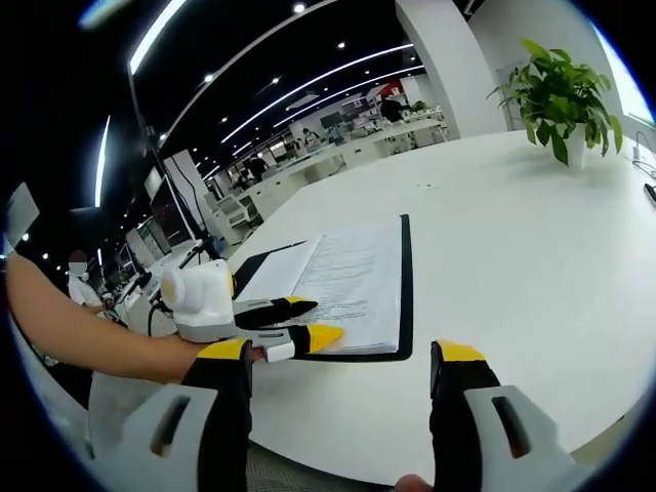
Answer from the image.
Measured from the camera, the folder at pixel column 405, row 287 is 28 cm away.
The folder at pixel column 405, row 287 and point column 423, row 239 are 11 cm apart.
From the camera's viewpoint, the farther of point column 294, row 145 and point column 366, row 252 is point column 294, row 145.
The z-distance from the camera to point column 423, row 239 is 35 cm.
When point column 434, row 387 and point column 353, row 100 are compared by camera distance, the farther is point column 353, row 100.
